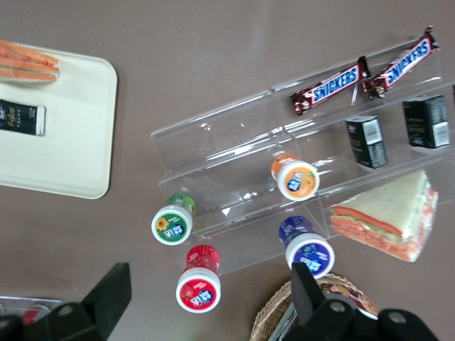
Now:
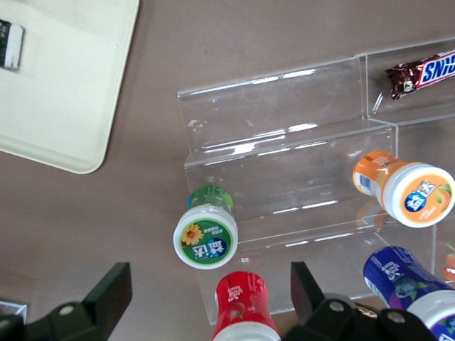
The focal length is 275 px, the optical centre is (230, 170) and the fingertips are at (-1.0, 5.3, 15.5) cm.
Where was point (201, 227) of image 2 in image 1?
[166, 218]
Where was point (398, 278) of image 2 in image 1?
[289, 233]
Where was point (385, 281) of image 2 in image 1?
[284, 237]
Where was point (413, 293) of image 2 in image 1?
[290, 239]
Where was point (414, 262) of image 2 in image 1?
[302, 223]
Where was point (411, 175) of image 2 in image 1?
[287, 169]
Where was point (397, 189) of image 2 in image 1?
[281, 179]
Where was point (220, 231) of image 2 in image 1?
[178, 220]
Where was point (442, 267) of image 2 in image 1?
[329, 224]
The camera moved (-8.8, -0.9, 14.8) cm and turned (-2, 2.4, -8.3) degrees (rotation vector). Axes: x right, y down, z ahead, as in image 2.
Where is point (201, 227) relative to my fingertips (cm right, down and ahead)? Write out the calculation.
In image 1: (166, 218)
Lens distortion: small
Corrected for the turn = (166, 218) rotated by (2, -2.4, 8.3) degrees = (148, 198)
Parallax in x = 148 − 201 = -53 px
Pixels from centre = 148 − 230 = -82 px
Depth = (focal length × move right − pixels from centre × move ahead) ÷ parallax = (275 × (-8.8) − (-82) × 14.8) ÷ (-53) = (-2420 − (-1213.6)) ÷ (-53) = -1206.4 ÷ (-53) = 22.8 cm
Right of the camera = (x − centre x) × depth ÷ focal length = (201 − 230) × 22.8 ÷ 275 = -2.4 cm
Down from the camera = (y − centre y) × depth ÷ focal length = (227 − 170) × 22.8 ÷ 275 = 4.7 cm
From the fingertips = (right, down, depth) − fingertips = (-2.4, 4.7, 22.8) − (-1.0, 5.3, 15.5) = (-1.4, -0.6, 7.3) cm
If I closed now, would that point be between the fingertips? no
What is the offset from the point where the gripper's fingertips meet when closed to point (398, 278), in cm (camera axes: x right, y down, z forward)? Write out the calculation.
In image 1: (289, 233)
Lens distortion: small
Corrected for the turn = (289, 233) rotated by (2, -2.4, 8.3) degrees = (268, 229)
Parallax in x = 268 − 398 = -130 px
Pixels from centre = 268 − 230 = 38 px
Depth = (focal length × move right − pixels from centre × move ahead) ÷ parallax = (275 × (-8.8) − 38 × 14.8) ÷ (-130) = (-2420 − 562.4) ÷ (-130) = -2982.4 ÷ (-130) = 22.9 cm
Right of the camera ≈ 14.2 cm
Down from the camera ≈ 9.1 cm
From the fingertips = (right, down, depth) − fingertips = (14.2, 9.1, 22.9) − (-1.0, 5.3, 15.5) = (15.2, 3.8, 7.4) cm
If I closed now, would that point be between the fingertips? no
